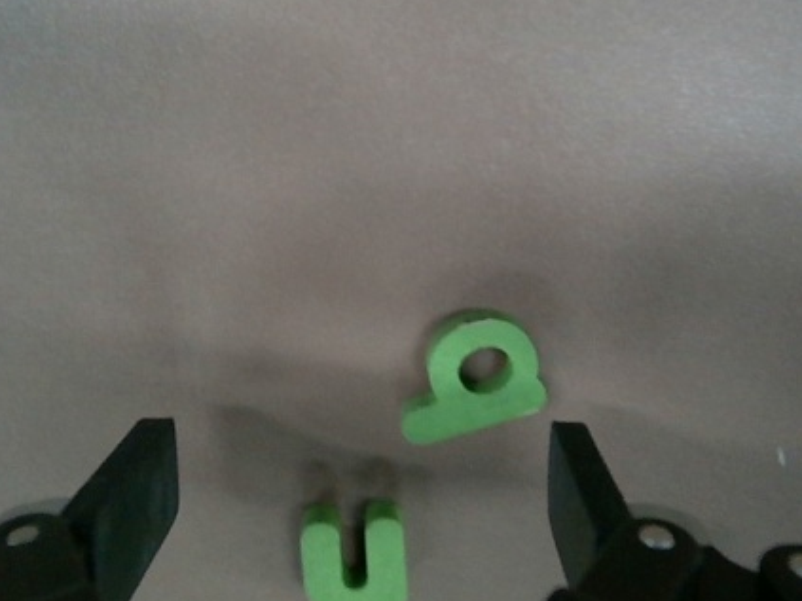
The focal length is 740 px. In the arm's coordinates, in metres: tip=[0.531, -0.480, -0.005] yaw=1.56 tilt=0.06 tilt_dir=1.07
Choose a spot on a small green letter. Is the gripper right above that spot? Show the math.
Small green letter: pixel (459, 408)
Spot straight below the gripper: (361, 465)
Error right in the image ≈ 0.022 m
Error up in the image ≈ 0.015 m
Image right, in the arm's axes = (cos(yaw), sin(yaw)) = (cos(1.56), sin(1.56)) = (0.011, 1.000)
Image up, in the arm's axes = (-sin(yaw), cos(yaw)) = (-1.000, 0.011)
Move = error right × image right + error up × image up = 0.022 × (0.011, 1.000) + 0.015 × (-1.000, 0.011) = (-0.015, 0.022) m
Target = tip + move = (0.531, -0.480) + (-0.015, 0.022) = (0.516, -0.458) m
Distance to move = √((-0.015)² + 0.022²) = 0.027 m
Lined up (within 0.02 m)? 0.027 ≥ 0.02, so no
